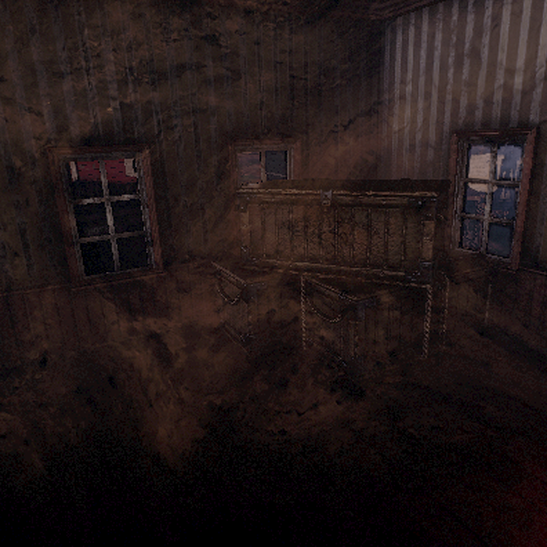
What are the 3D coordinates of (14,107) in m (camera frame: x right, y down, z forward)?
(-2.55, -1.64, 4.37)

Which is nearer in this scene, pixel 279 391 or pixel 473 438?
pixel 473 438

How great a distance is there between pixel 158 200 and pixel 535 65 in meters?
4.25

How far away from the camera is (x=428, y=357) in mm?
4717

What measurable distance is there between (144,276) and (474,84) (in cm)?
442

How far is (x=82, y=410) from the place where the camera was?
401cm

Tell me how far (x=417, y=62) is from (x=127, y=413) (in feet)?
17.6

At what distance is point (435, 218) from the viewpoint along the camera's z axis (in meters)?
3.92

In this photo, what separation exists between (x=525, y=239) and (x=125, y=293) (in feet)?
15.1

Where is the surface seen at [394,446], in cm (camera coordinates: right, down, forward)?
(93, 134, 338)

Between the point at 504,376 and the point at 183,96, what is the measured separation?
4.56m

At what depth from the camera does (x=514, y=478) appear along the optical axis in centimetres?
303

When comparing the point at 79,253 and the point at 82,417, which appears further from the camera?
the point at 79,253

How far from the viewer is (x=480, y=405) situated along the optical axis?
12.6 feet

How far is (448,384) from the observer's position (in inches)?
165

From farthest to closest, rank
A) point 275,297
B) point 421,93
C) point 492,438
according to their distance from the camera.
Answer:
point 421,93 > point 275,297 > point 492,438

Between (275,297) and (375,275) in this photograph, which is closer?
(375,275)

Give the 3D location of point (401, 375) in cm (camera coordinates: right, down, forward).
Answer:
(127, 101, 439)

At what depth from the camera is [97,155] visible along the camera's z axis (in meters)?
4.80

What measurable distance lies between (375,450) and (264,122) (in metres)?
4.11

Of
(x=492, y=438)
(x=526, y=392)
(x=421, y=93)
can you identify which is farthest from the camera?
(x=421, y=93)

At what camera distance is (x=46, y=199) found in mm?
4696

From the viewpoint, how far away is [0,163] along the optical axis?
14.5 feet
